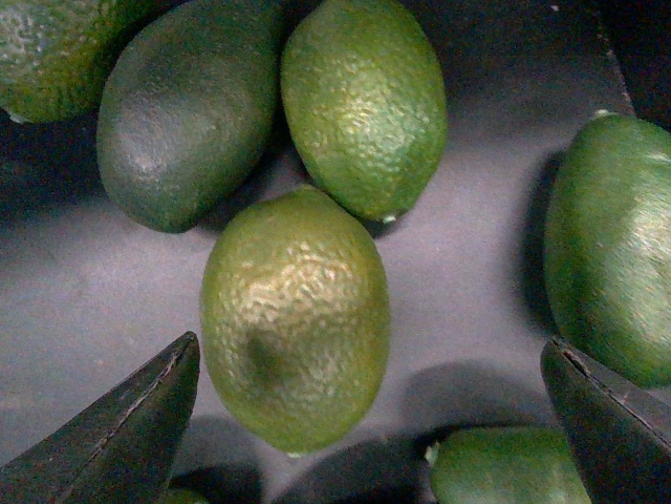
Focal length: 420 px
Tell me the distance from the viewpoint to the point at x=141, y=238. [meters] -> I'd estimate 0.181 meters.
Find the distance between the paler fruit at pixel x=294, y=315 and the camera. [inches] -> I'd estimate 4.9 inches.
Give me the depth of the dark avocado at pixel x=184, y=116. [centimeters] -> Close to 13.2 centimeters.
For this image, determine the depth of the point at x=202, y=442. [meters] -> That's 0.176 meters.
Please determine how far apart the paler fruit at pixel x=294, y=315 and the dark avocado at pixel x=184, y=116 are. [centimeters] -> Roughly 7.2 centimeters in a straight line.
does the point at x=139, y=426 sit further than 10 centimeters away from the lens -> No.
